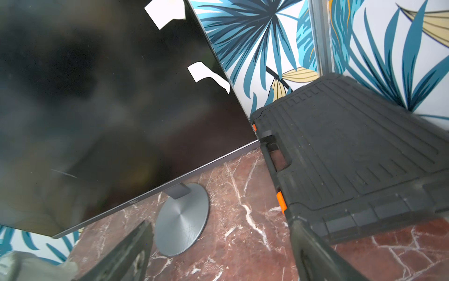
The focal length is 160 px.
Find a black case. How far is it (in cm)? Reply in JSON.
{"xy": [362, 182], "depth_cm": 25.4}
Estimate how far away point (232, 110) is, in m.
0.233
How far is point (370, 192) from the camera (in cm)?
24.0
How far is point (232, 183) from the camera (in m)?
0.477
